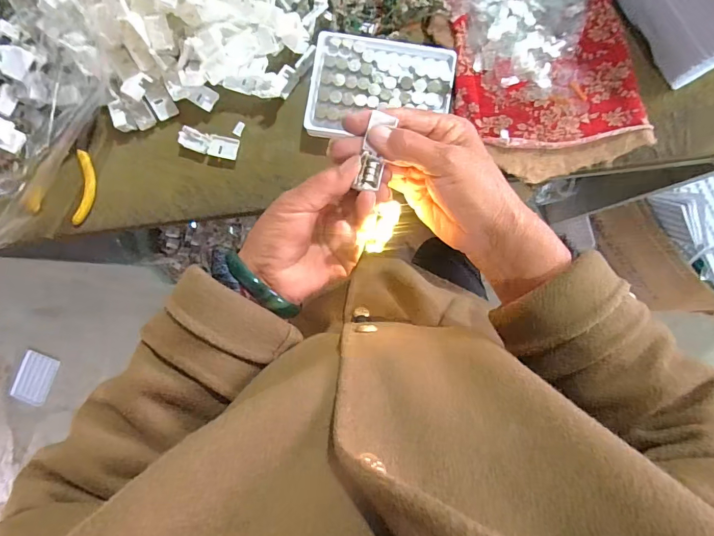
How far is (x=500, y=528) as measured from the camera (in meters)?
0.168

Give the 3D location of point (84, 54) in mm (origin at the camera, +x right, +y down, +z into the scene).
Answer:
(-243, -190, 372)

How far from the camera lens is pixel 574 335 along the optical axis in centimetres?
26.4

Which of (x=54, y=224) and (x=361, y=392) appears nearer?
(x=361, y=392)

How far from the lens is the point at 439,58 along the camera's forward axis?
374mm

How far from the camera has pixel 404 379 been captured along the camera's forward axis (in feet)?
0.779

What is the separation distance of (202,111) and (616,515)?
426 millimetres

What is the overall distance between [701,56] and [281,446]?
1.473 feet

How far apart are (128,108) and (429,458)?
401 millimetres

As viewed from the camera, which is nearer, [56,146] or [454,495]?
[454,495]

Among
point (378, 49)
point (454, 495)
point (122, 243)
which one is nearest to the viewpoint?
point (454, 495)

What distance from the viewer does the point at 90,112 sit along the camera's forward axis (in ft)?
1.296

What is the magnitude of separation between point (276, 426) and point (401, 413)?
0.066 metres

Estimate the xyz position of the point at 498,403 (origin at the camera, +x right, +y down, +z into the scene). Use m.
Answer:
(0.076, 0.073, 0.215)

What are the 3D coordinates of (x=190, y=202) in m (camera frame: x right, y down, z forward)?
(-0.160, -0.063, 0.398)

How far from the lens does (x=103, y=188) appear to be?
1.321ft

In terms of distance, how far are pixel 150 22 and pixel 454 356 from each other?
1.209ft

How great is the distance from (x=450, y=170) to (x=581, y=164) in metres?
0.188

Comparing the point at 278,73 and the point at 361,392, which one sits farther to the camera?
the point at 278,73

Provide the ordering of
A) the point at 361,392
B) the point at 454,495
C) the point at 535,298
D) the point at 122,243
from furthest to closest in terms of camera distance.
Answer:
the point at 122,243
the point at 535,298
the point at 361,392
the point at 454,495

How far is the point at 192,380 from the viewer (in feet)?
0.902

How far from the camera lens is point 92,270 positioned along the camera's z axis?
3.519ft

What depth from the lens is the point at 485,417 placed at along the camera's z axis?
0.210 metres
